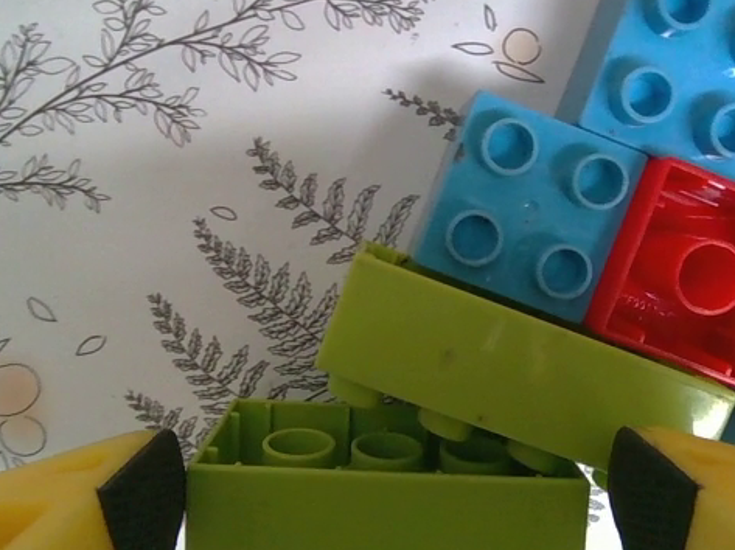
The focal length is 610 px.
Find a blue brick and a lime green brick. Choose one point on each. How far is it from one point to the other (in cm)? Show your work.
Blue brick: at (536, 210), depth ≈ 10.1 cm
Lime green brick: at (381, 529), depth ≈ 9.3 cm
Offset in the image plane ≈ 5.6 cm
Depth offset = 10.1 - 9.3 = 0.8 cm
Straight-line distance = √(offset in the image plane² + depth offset²) = √(5.6² + 0.8²) = 5.7 cm
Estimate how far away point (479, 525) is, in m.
0.093
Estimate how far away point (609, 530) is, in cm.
12.7
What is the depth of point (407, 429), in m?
0.111
